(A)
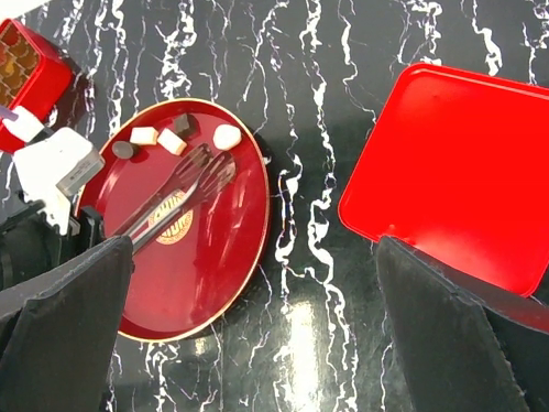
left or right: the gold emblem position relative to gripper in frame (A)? left
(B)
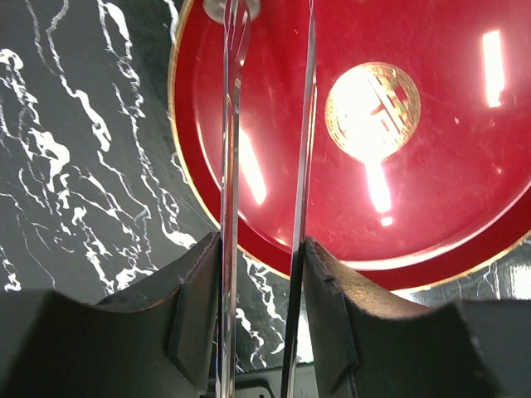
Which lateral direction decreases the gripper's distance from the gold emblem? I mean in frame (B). right
